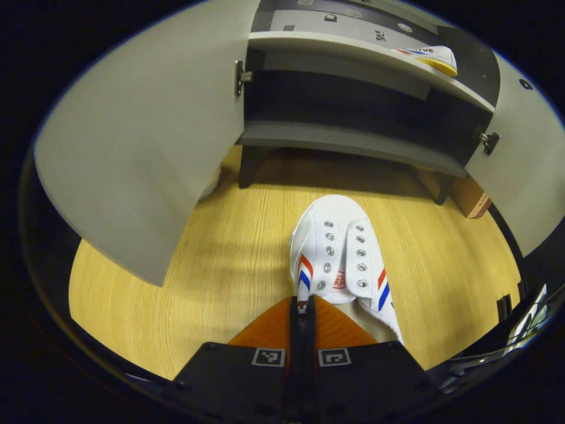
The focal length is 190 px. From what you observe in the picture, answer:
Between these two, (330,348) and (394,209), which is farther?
(394,209)

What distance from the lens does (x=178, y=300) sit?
0.201 m

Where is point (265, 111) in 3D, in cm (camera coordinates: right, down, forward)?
(-3.9, -22.5, 32.2)

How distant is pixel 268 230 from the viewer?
0.944 ft

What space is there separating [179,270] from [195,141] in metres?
0.201

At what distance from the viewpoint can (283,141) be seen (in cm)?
24.1

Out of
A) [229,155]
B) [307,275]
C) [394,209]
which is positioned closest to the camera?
[307,275]

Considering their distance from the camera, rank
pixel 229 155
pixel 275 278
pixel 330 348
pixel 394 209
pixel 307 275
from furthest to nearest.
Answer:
pixel 229 155
pixel 394 209
pixel 275 278
pixel 307 275
pixel 330 348

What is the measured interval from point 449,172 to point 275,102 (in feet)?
1.360

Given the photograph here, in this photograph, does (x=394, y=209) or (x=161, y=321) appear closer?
(x=161, y=321)

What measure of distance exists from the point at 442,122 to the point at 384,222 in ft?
1.195

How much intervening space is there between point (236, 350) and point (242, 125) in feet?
0.911

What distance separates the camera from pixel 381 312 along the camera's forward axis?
12.2cm

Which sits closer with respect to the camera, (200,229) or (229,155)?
(200,229)

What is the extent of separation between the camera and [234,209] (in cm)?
31.4

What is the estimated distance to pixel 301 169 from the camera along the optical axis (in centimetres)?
39.5

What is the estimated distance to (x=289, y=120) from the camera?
0.288 m

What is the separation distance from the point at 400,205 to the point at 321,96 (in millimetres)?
336

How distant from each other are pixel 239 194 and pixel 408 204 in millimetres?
345

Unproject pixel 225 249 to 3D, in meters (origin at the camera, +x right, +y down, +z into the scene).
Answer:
(-0.085, 0.061, 0.262)

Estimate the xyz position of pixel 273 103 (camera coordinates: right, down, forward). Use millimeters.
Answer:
(-26, -283, 366)

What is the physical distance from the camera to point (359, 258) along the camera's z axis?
0.513ft

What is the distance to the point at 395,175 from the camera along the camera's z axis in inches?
15.72
